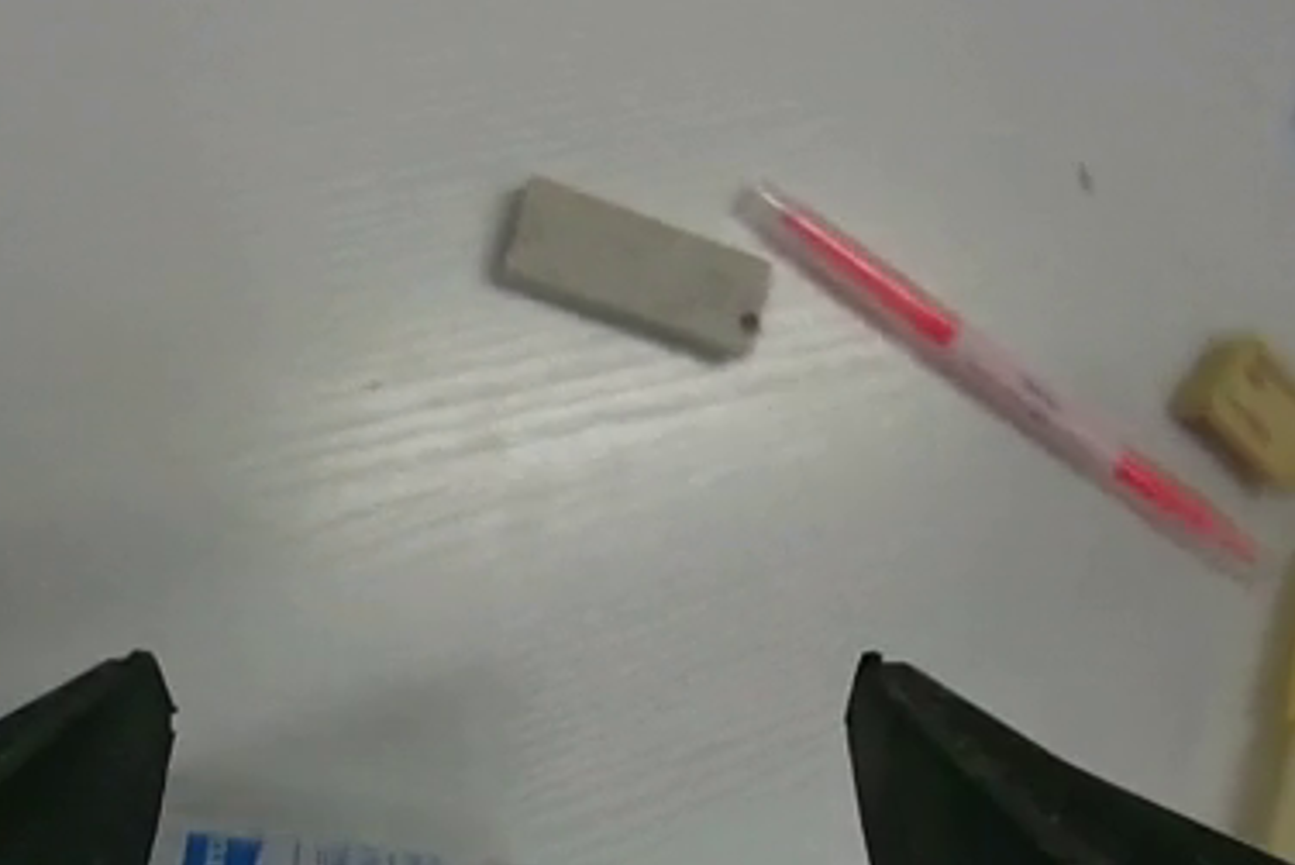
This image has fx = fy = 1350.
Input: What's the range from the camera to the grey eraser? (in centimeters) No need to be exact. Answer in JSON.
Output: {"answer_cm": 28}
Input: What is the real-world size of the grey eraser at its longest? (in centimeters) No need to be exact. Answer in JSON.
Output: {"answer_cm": 6}
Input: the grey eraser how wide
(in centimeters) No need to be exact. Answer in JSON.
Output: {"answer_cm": 2}
